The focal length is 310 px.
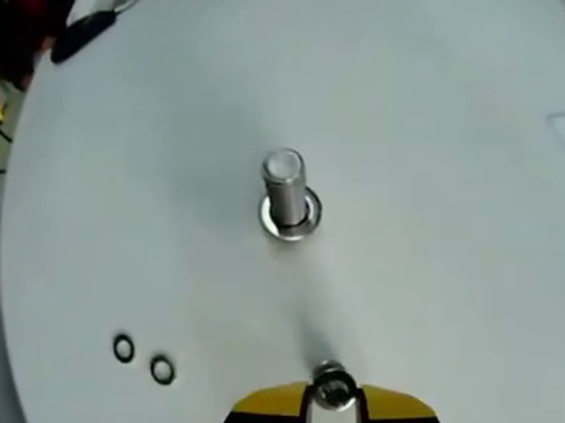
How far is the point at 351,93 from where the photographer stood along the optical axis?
233 mm

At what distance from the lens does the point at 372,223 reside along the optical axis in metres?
0.19

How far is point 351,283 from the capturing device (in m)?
0.17

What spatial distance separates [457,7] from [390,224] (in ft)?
1.20

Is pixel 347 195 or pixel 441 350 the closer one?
pixel 441 350

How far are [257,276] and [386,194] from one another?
0.10 m

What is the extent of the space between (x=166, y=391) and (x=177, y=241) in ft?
0.32

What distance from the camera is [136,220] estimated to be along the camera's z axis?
0.661 feet

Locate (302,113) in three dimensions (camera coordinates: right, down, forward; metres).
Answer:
(0.014, -0.076, 0.227)

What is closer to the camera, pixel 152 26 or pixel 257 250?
pixel 257 250

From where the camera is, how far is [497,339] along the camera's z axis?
0.490ft

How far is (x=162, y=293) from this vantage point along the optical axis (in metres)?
0.18

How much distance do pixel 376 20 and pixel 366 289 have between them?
28.7cm

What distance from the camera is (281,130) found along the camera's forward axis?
0.725 feet

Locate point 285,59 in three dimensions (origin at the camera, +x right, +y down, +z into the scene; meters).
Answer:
(-0.001, -0.138, 0.255)

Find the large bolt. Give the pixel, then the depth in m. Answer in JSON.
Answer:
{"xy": [286, 197], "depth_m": 0.142}

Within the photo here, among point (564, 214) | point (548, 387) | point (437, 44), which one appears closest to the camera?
point (548, 387)

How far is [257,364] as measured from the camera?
0.520ft

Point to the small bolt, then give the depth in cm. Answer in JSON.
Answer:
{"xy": [334, 384], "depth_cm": 11.3}
